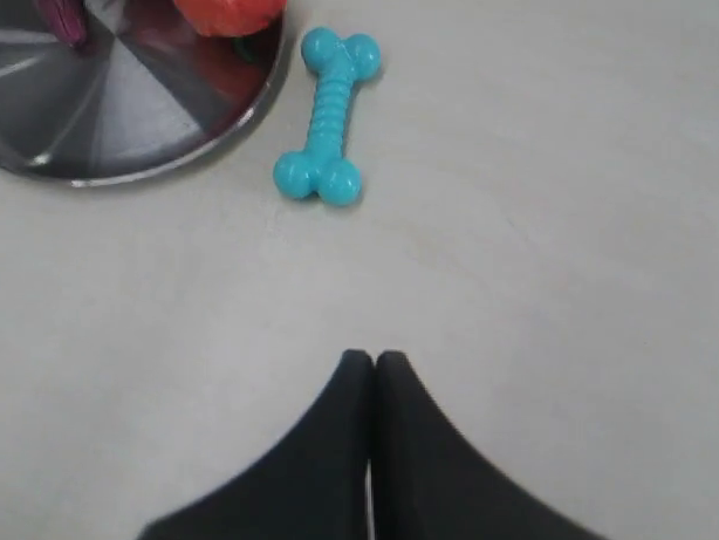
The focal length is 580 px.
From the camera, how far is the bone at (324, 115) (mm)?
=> 400 millimetres.
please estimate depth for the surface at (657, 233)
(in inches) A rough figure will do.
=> 16 inches.
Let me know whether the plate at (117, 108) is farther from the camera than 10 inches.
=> Yes.
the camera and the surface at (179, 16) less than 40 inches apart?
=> Yes.
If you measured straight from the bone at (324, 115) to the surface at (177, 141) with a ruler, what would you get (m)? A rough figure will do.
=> 0.11 metres.
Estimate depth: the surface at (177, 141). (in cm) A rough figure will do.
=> 41 centimetres.
